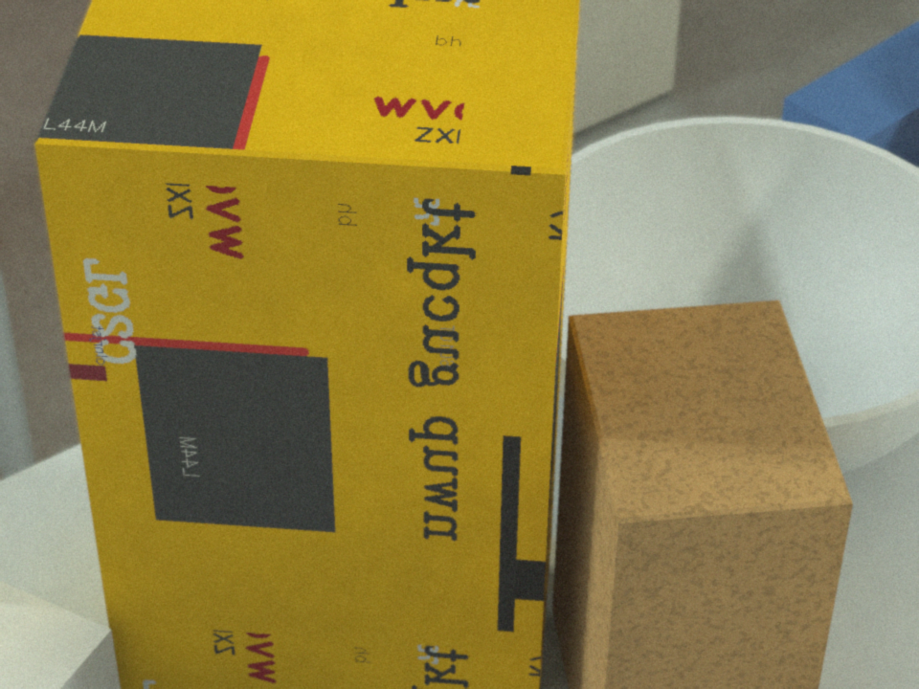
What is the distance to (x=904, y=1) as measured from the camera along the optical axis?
7.918 feet

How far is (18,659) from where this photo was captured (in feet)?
1.518

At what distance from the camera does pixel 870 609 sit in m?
0.517

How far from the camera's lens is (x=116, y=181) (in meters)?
0.391

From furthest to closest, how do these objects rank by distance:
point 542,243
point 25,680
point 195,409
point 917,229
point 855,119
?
point 855,119 → point 917,229 → point 25,680 → point 195,409 → point 542,243

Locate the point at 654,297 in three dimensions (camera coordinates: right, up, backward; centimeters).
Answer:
(5.4, 1.3, -59.2)

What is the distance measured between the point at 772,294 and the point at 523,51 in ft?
0.669

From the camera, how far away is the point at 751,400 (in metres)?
0.433

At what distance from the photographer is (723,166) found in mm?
592

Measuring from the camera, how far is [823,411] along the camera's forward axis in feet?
1.851

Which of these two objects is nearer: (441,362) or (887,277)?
(441,362)

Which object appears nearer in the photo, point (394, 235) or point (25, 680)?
point (394, 235)

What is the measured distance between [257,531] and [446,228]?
0.094 meters

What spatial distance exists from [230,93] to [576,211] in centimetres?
19.5

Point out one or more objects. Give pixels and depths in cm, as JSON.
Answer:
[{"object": "box", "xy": [694, 503], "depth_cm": 41.0}]

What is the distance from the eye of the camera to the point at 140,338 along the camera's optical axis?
16.41 inches

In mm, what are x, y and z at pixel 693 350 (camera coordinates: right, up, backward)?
(49, -1, -444)

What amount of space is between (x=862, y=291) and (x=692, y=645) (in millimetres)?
179
